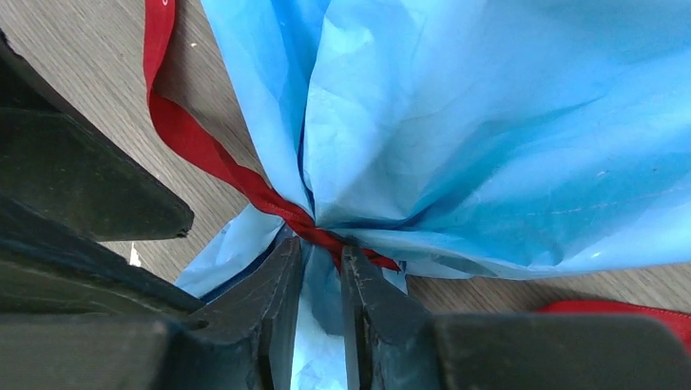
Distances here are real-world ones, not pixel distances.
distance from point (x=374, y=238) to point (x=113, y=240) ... 98 mm
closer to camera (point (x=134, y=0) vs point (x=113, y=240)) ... point (x=113, y=240)
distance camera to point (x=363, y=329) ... 69 mm
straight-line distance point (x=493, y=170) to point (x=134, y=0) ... 215 mm
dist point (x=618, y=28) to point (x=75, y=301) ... 137 mm
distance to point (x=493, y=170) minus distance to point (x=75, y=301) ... 37 mm
